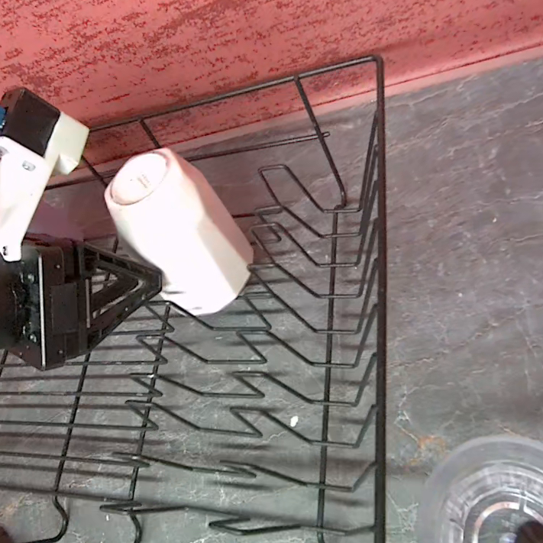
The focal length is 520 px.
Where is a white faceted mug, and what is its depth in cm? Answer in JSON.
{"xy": [176, 234], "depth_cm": 35.4}
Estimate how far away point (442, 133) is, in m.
0.442
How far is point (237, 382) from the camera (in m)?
0.419
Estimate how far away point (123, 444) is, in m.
0.437
